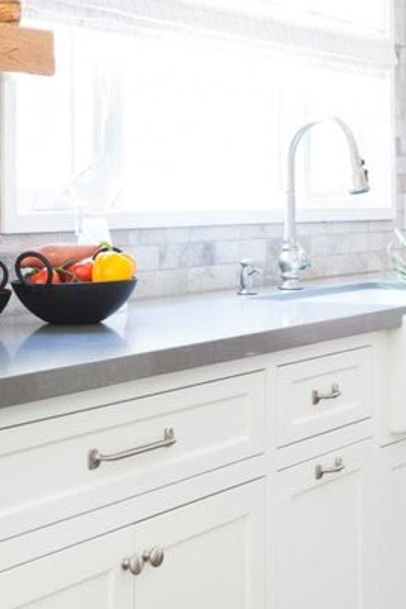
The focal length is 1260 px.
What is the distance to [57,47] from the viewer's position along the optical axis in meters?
2.81

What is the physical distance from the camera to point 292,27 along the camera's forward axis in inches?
139

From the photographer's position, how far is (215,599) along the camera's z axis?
211 cm

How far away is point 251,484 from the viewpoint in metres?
2.20

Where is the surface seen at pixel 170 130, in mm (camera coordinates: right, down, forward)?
(-83, -441, 3179)

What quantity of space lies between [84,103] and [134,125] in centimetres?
20

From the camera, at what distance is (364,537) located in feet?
8.45

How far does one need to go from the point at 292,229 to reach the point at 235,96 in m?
0.44

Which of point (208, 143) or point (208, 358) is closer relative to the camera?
point (208, 358)

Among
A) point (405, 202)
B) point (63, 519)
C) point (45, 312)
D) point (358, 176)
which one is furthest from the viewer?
point (405, 202)

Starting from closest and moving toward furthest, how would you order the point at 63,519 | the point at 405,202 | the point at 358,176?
the point at 63,519 < the point at 358,176 < the point at 405,202

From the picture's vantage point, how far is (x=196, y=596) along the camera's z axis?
6.77 feet

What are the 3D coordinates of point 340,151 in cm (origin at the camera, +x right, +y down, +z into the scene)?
(43, -47, 388)

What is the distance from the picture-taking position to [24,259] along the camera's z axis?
238cm

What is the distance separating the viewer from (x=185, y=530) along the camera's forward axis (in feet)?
6.65

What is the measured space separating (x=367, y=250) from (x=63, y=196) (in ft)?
4.61

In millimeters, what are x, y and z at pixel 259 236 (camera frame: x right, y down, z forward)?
(153, -184, 3432)

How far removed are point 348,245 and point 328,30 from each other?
2.16 ft

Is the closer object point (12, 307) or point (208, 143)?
point (12, 307)

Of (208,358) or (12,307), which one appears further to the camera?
(12,307)

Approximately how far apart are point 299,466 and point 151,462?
466 millimetres

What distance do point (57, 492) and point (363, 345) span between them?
941mm

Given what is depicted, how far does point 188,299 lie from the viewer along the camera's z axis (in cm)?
294
